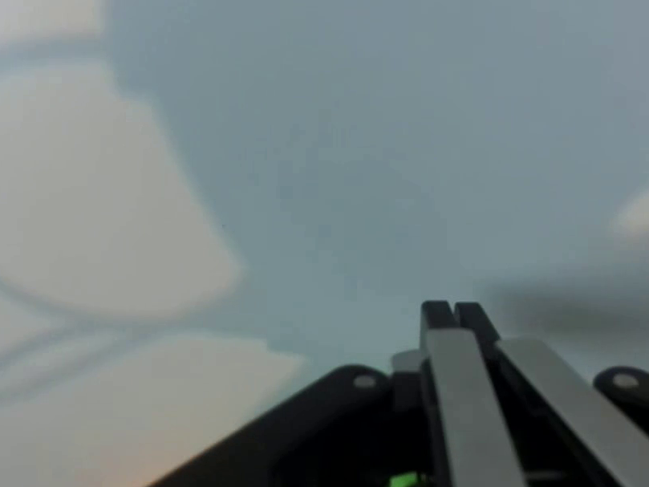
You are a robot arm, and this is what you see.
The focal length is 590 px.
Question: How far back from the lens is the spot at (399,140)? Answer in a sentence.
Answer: From where the picture was taken, the spot at (399,140) is about 6.3 inches away.

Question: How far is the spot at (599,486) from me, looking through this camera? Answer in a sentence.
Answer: Looking through the camera, the spot at (599,486) is about 3.4 inches away.

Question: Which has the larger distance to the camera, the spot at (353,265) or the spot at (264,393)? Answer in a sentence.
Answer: Of the spot at (353,265) and the spot at (264,393), the more remote from the camera is the spot at (264,393).

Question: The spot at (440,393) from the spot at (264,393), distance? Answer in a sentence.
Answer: The spot at (440,393) and the spot at (264,393) are 4.7 inches apart.

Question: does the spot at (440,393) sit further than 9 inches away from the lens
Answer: Nope

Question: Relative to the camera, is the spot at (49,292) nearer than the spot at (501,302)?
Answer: Nope

